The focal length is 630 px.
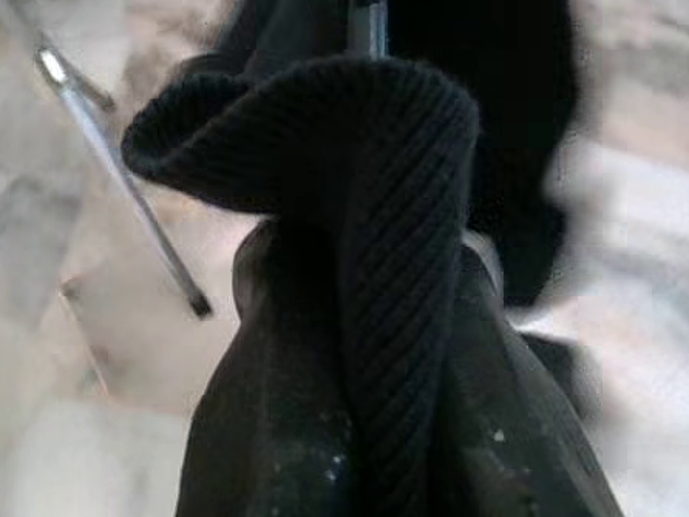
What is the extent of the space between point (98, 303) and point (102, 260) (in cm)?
7.1

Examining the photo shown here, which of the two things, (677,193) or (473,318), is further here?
(677,193)

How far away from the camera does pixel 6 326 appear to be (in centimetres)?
88.9

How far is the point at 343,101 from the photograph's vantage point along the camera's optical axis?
0.195ft

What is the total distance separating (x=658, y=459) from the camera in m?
0.771

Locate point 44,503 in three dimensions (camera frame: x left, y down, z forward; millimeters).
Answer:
(380, 310, 783)

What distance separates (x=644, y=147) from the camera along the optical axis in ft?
3.137

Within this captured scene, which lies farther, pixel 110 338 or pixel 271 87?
pixel 110 338

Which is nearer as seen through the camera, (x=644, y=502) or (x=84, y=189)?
(x=644, y=502)

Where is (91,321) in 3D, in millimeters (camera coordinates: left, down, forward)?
(364, 91, 886)

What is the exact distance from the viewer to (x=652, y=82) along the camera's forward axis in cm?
100.8

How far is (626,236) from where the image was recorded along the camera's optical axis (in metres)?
0.897

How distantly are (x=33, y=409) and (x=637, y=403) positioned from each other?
2.577 feet

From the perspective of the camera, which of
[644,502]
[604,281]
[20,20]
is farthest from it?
[604,281]

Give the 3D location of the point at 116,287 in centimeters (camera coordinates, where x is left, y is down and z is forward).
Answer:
(33.6, 4.3, 90.7)

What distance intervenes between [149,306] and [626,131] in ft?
2.515

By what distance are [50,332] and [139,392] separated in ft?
0.561

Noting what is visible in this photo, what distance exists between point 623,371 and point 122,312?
2.230ft

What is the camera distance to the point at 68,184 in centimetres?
100.0

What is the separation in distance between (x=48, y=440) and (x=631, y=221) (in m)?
0.856

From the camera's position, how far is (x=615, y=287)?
86.7 cm

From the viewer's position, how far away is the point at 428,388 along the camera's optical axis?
0.190 feet

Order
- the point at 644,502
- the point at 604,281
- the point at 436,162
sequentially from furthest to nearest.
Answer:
the point at 604,281
the point at 644,502
the point at 436,162
